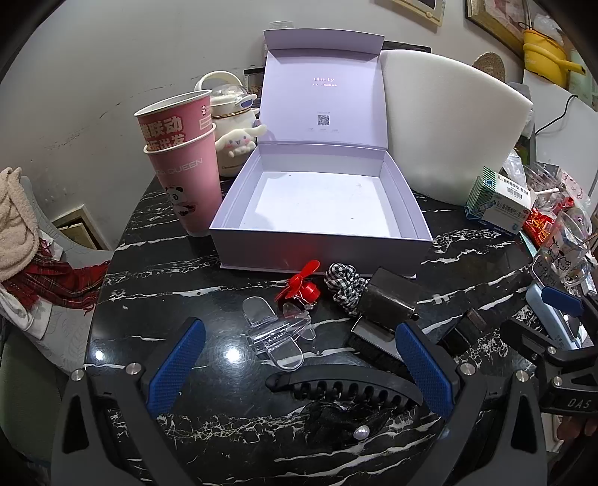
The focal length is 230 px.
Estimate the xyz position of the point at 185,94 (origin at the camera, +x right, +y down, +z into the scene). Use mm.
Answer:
(-136, -191, 203)

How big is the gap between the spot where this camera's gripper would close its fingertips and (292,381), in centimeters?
6.8

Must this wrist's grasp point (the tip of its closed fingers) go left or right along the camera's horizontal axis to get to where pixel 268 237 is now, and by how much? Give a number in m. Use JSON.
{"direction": "left", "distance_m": 0.027}

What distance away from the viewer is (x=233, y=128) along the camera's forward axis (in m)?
0.31

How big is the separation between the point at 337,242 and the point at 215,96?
30.5 centimetres

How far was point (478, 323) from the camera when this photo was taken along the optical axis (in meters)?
0.15

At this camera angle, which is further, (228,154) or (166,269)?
(228,154)

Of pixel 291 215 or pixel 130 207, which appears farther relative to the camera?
pixel 130 207

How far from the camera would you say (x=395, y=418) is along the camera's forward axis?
0.14 metres

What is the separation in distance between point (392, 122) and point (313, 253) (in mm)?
299

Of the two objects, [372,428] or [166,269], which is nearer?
[372,428]

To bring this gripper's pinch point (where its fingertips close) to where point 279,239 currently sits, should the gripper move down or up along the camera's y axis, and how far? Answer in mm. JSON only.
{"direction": "up", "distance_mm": 47}

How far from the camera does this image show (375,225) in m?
0.29

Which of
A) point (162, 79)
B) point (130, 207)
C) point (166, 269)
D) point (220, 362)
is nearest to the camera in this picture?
point (220, 362)

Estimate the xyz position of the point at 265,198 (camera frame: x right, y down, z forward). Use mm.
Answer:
(-49, -82, 336)

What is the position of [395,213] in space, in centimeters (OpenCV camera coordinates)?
(13.8, -5.7, 30.3)

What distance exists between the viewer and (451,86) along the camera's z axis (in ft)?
0.69

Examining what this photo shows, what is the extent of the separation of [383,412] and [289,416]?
0.241 feet

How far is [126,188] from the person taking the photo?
1.911ft

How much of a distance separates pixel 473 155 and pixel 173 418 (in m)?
0.51

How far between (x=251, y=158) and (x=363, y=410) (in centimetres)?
34.5

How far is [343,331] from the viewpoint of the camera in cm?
20.0

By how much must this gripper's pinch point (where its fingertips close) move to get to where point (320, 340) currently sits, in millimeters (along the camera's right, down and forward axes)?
(20, 44, 65)

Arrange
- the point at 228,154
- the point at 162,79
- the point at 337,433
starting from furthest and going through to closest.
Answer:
the point at 162,79
the point at 228,154
the point at 337,433

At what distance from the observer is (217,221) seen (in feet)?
0.74

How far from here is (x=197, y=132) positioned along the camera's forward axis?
189mm

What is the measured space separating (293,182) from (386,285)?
0.25 metres
